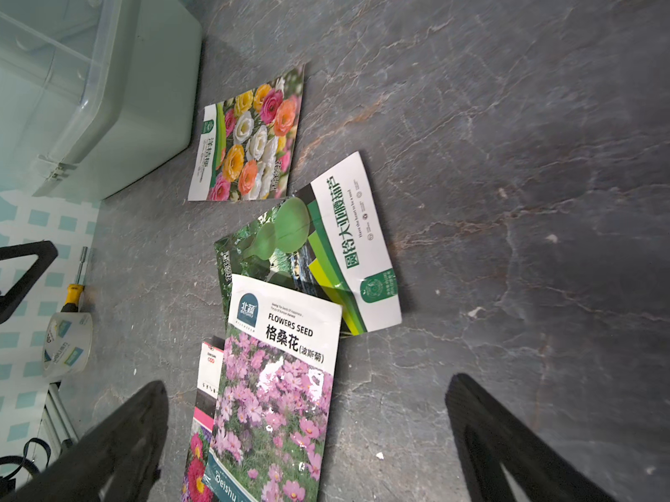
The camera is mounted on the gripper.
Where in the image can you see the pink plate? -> not in frame
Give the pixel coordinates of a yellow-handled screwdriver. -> (x=77, y=282)
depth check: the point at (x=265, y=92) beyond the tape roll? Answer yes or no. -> no
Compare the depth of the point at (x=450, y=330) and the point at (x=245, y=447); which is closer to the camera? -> the point at (x=450, y=330)
